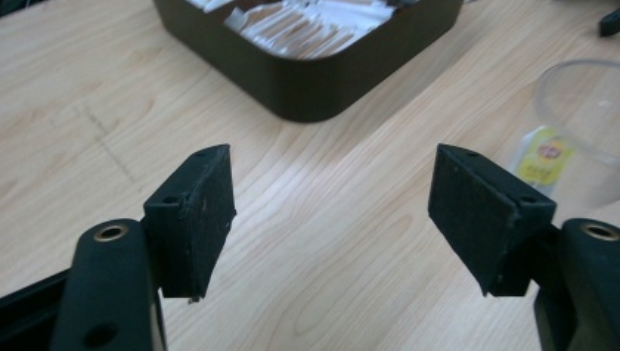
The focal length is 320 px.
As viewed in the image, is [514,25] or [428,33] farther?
[514,25]

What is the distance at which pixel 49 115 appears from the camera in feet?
0.907

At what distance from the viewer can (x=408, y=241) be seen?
208mm

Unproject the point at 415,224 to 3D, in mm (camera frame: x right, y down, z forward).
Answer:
(71, 33, 214)

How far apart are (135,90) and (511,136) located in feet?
1.071

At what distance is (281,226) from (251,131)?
88mm

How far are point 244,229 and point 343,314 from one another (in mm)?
83

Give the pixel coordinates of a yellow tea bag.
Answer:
(548,154)

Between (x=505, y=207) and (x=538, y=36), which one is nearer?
(x=505, y=207)

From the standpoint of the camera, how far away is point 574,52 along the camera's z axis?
0.311 meters

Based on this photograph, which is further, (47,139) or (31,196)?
(47,139)

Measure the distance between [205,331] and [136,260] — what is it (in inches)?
5.58

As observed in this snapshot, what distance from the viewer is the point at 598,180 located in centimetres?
17.6

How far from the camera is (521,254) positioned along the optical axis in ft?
0.242

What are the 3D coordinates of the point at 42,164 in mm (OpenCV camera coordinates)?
(-209, -9, 248)

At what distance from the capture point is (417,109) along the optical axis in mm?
271

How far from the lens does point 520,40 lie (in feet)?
1.057

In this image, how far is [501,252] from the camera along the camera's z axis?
75mm
